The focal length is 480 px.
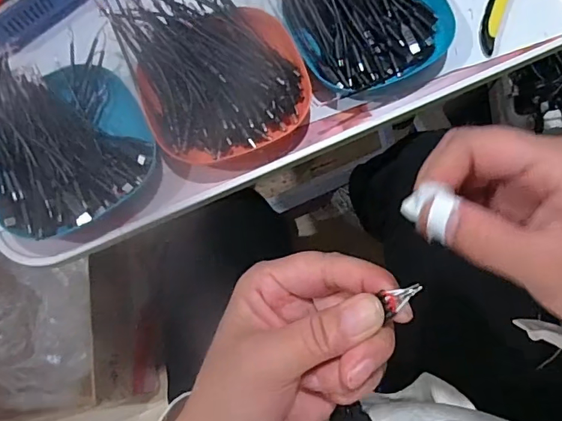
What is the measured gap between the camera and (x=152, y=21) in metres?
0.414

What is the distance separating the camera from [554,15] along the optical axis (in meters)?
0.429

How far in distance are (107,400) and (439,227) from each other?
0.638 m

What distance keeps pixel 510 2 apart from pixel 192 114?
1.035 ft

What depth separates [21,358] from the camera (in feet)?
2.455

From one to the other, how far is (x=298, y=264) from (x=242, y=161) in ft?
0.689

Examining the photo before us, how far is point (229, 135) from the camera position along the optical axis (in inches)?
15.49

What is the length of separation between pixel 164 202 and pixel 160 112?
0.077m

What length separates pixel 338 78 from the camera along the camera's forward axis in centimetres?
41.2

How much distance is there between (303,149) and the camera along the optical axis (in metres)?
0.413

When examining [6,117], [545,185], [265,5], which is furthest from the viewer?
[265,5]

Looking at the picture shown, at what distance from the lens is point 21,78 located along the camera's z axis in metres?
0.418

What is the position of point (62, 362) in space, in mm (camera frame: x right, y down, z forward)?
(-332, 232, 762)

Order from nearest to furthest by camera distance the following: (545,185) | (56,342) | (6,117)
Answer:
(545,185), (6,117), (56,342)

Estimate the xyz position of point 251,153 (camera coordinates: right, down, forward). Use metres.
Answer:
(-0.025, -0.050, 0.419)

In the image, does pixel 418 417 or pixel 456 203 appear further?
pixel 418 417

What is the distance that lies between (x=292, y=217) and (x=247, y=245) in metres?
0.102

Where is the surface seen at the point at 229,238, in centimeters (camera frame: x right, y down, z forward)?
(-9.0, 4.9, 86.4)

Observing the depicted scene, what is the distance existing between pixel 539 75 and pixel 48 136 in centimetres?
60.8

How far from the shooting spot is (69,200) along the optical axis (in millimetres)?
391

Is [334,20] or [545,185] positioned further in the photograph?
[334,20]

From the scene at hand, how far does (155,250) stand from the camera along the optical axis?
0.786 meters

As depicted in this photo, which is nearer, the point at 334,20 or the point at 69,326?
the point at 334,20
